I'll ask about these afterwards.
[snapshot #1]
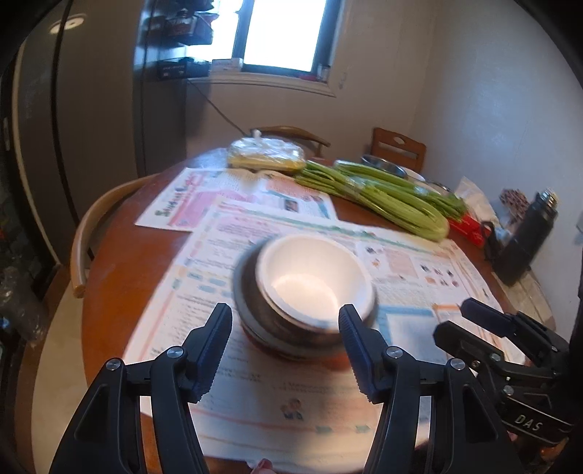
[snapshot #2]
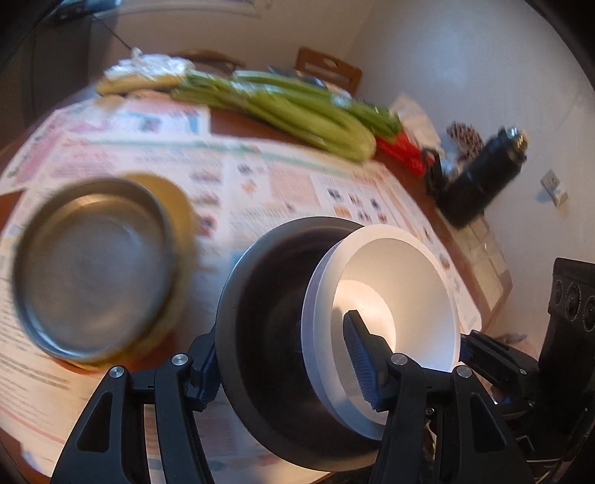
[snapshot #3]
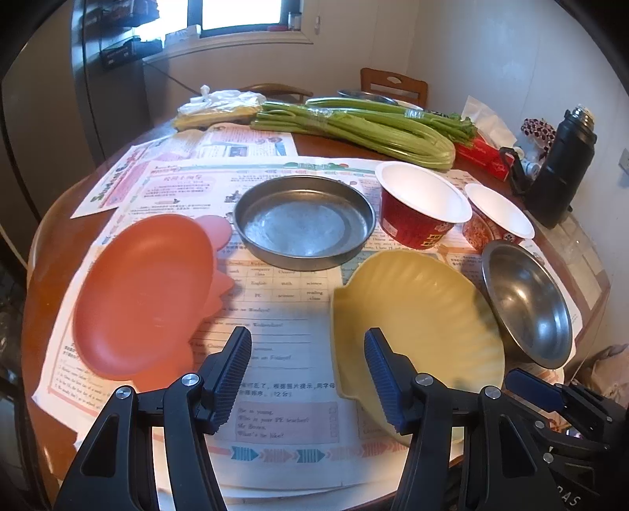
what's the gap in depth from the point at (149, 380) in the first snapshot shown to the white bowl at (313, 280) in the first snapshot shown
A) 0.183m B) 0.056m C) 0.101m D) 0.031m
A) 0.183m

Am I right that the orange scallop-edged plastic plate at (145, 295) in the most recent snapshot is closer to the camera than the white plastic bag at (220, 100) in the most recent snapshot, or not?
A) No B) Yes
B) Yes

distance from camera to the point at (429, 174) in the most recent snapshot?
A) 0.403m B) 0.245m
B) 0.245m

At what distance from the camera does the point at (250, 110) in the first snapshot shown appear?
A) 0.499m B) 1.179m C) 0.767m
B) 1.179m

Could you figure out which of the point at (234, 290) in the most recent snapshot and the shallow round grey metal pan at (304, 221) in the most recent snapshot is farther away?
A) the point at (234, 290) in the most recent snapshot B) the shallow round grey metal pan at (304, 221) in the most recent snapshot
B) the shallow round grey metal pan at (304, 221) in the most recent snapshot

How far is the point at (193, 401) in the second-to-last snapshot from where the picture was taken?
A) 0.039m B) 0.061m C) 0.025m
B) 0.061m

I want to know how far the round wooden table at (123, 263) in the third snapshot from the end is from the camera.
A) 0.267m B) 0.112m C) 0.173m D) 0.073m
A) 0.267m

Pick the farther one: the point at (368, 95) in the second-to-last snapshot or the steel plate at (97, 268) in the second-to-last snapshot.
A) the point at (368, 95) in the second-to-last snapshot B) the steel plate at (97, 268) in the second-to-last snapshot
A) the point at (368, 95) in the second-to-last snapshot

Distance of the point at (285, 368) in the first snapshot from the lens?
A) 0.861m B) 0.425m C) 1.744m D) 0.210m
D) 0.210m

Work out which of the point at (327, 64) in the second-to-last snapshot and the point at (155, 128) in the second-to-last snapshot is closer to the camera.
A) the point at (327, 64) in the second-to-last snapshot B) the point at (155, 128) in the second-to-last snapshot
B) the point at (155, 128) in the second-to-last snapshot

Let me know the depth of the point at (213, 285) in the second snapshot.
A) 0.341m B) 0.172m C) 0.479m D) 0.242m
B) 0.172m

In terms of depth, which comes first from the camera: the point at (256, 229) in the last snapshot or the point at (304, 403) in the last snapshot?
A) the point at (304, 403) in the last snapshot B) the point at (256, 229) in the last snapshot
A) the point at (304, 403) in the last snapshot

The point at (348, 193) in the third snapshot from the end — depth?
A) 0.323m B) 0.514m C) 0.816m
B) 0.514m

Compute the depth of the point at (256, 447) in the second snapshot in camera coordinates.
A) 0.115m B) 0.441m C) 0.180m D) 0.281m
A) 0.115m

